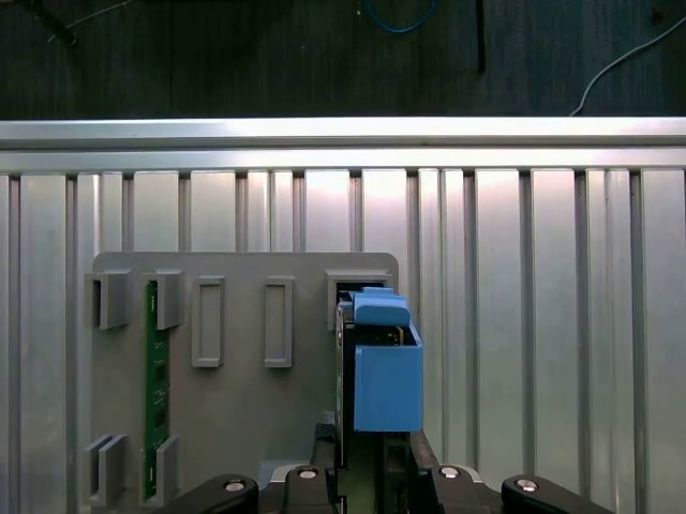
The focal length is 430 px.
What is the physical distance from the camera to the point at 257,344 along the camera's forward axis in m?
0.283

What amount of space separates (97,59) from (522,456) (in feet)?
4.373

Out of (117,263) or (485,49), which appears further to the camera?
(485,49)

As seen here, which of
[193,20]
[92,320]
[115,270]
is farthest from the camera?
[193,20]

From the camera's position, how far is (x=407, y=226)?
0.296 meters

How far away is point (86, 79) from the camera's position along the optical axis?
3.688 ft

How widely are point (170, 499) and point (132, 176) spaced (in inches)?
8.58

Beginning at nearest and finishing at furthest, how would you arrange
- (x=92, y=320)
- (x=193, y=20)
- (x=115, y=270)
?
(x=92, y=320)
(x=115, y=270)
(x=193, y=20)

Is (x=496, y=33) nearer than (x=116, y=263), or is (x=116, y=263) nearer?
(x=116, y=263)

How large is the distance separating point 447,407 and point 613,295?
0.141 m

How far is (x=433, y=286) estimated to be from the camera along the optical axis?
0.965 ft

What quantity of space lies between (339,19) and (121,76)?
1.979 ft

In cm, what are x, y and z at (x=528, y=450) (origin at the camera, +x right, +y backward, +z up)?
(13.0, -29.4, -13.2)

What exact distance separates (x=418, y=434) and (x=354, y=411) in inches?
0.94

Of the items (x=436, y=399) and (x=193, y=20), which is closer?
(x=436, y=399)

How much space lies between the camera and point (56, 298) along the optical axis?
0.289m

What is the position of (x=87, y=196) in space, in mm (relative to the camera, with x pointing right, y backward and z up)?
(-177, -291, 45)

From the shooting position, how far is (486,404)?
29.3 cm

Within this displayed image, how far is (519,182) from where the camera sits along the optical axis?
0.984 feet

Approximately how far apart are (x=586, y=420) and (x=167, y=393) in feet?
0.949

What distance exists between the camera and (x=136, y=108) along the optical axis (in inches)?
44.16

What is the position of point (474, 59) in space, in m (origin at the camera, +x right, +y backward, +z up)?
(0.351, -1.130, 0.544)

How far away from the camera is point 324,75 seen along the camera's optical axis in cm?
112.4
